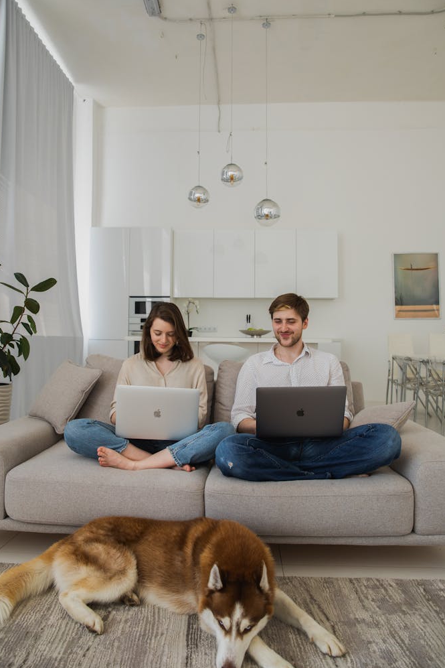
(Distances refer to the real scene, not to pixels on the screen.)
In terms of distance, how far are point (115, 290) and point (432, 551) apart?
484 centimetres

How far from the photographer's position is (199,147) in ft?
21.9

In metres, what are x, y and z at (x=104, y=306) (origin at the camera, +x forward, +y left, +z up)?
(6.23, 1.47, 0.34)

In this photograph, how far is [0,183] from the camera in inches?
167

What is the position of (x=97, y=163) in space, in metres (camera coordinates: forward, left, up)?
(6.64, 1.67, 2.26)

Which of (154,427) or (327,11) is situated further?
(327,11)

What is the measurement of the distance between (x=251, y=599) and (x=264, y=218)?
4076mm

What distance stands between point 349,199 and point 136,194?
279 cm

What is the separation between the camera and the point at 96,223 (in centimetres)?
662

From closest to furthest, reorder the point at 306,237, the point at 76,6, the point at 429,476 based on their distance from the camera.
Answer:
the point at 429,476
the point at 76,6
the point at 306,237

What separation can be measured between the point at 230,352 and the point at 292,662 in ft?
11.8

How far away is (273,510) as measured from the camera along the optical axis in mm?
1877

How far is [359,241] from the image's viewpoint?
257 inches

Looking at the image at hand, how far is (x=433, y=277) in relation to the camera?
21.3 ft

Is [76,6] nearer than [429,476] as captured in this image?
No

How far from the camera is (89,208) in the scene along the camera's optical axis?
21.2 ft

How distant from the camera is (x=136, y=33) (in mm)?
4943

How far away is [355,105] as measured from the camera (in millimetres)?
6533

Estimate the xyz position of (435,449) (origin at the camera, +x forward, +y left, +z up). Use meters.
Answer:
(2.04, -0.85, -0.46)

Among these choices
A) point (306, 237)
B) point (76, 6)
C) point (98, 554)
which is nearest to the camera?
point (98, 554)

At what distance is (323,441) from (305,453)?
10 centimetres

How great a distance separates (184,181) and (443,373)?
4.03 m

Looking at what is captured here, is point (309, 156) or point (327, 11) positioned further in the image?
point (309, 156)
